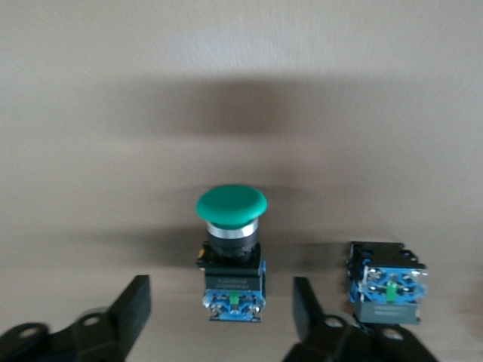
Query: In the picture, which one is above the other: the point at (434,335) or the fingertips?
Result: The fingertips.
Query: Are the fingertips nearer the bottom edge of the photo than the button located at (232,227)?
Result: Yes.
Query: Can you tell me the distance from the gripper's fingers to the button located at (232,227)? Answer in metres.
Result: Approximately 0.04 metres.
